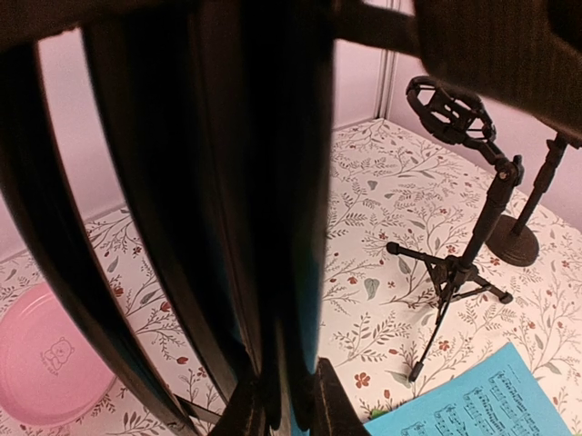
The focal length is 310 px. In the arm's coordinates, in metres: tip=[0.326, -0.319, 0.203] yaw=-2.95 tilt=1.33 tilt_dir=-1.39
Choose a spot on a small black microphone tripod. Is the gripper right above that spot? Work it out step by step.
Small black microphone tripod: pixel (449, 272)
Going straight down, the gripper lands at: (289, 370)
Gap right in the image ~ 0.172 m
Gap up in the image ~ 0.147 m
Image right, in the arm's axes = (cos(yaw), sin(yaw)) = (cos(-2.95), sin(-2.95)) = (-0.982, -0.190)
Image up, in the arm's axes = (-sin(yaw), cos(yaw)) = (0.190, -0.982)
Move = gap right * image right + gap up * image up = 0.172 * (-0.982, -0.190) + 0.147 * (0.190, -0.982) = (-0.141, -0.177) m
Goal = tip + move = (0.326, -0.319) + (-0.141, -0.177) = (0.185, -0.496) m
Length of the move = sqrt((-0.141)**2 + (-0.177)**2) = 0.226 m
Lined up (within 0.02 m)? 0.226 >= 0.02, so no
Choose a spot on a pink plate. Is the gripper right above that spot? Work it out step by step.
Pink plate: pixel (53, 376)
Going straight down, the gripper lands at: (289, 370)
Gap right in the image ~ -0.257 m
Gap up in the image ~ 0.032 m
Image right, in the arm's axes = (cos(yaw), sin(yaw)) = (cos(-2.95), sin(-2.95)) = (-0.982, -0.190)
Image up, in the arm's axes = (-sin(yaw), cos(yaw)) = (0.190, -0.982)
Move = gap right * image right + gap up * image up = -0.257 * (-0.982, -0.190) + 0.032 * (0.190, -0.982) = (0.258, 0.017) m
Goal = tip + move = (0.326, -0.319) + (0.258, 0.017) = (0.584, -0.302) m
Length of the move = sqrt(0.258**2 + 0.017**2) = 0.259 m
Lined up (within 0.02 m)? 0.259 >= 0.02, so no
